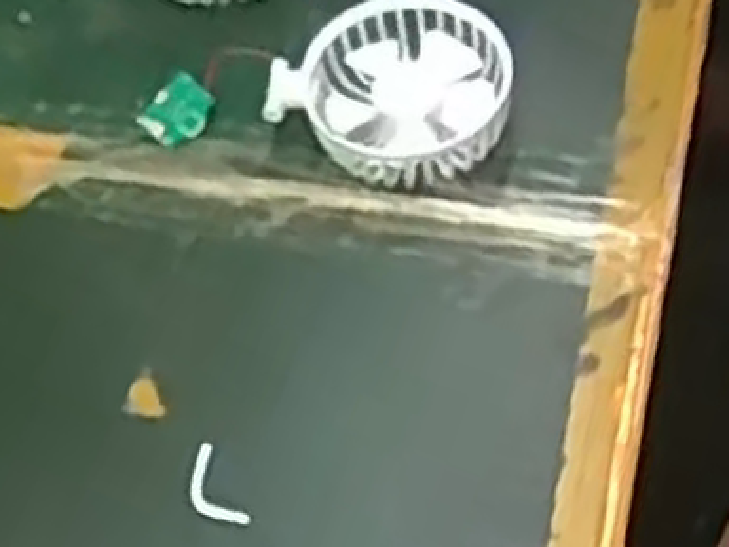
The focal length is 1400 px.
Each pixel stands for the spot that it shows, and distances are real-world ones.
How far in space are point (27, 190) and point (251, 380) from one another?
0.147 m

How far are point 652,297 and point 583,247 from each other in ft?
0.117

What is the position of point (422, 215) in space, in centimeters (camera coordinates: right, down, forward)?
(2.5, -2.5, 60.2)

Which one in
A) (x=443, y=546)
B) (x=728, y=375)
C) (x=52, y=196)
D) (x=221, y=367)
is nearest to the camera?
(x=443, y=546)

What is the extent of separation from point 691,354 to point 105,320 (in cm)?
81.5

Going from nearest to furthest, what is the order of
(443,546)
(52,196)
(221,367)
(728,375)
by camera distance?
(443,546)
(221,367)
(52,196)
(728,375)

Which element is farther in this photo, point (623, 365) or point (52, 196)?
point (52, 196)

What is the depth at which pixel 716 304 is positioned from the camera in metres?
1.315

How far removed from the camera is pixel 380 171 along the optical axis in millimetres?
609

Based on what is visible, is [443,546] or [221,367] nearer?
[443,546]

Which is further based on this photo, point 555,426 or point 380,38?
point 380,38

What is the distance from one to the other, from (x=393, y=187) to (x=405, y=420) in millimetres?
109

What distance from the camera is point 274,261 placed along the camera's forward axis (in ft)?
1.959

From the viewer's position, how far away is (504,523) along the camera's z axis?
0.527 m

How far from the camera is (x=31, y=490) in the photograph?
56.0 centimetres

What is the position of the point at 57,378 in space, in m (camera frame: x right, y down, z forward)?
(-0.124, 0.043, 0.587)

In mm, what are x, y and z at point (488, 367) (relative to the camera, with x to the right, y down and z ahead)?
(50, 38, 566)

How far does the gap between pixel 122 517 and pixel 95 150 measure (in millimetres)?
178

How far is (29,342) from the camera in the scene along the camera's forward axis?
1.969ft

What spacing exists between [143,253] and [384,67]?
132 mm

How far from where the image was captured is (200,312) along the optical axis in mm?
591

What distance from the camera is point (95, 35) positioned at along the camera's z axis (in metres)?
0.690

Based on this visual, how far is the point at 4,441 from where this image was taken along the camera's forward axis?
57.4cm
